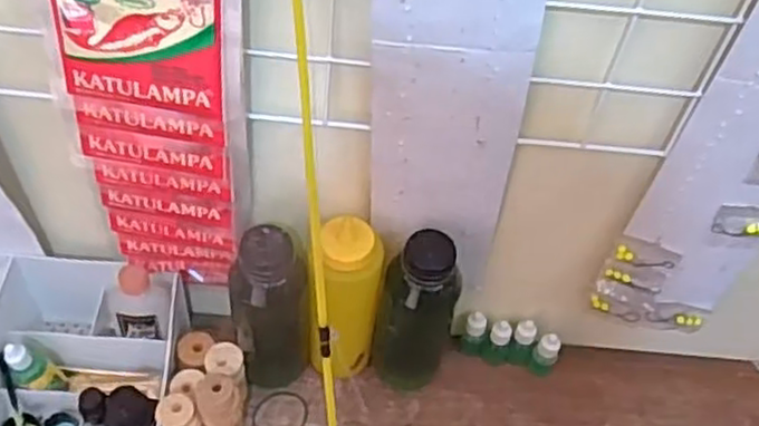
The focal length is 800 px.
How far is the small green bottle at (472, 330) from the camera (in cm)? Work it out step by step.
Opposite edges: (479, 311), (468, 354)
True size ≈ 4.1 cm
Apparent size = √((479 - 468)² + (354 - 311)²) = 44 px
Distance = focal length × true size / apparent size = 800 × 4.1 / 44 = 74.5 cm
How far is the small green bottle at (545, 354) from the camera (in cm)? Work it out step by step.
Opposite edges: (555, 333), (535, 374)
True size ≈ 4.2 cm
Apparent size = √((555 - 535)² + (374 - 333)²) = 46 px
Distance = focal length × true size / apparent size = 800 × 4.2 / 46 = 73.0 cm
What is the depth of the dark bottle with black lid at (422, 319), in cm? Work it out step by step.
Opposite edges: (434, 229), (402, 389)
True size ≈ 13.9 cm
Apparent size = √((434 - 402)² + (389 - 229)²) = 163 px
Distance = focal length × true size / apparent size = 800 × 13.9 / 163 = 68.2 cm
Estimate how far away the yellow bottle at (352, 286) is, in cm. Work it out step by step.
Opposite edges: (345, 215), (358, 373)
True size ≈ 13.6 cm
Apparent size = √((358 - 345)² + (373 - 215)²) = 159 px
Distance = focal length × true size / apparent size = 800 × 13.6 / 159 = 68.4 cm
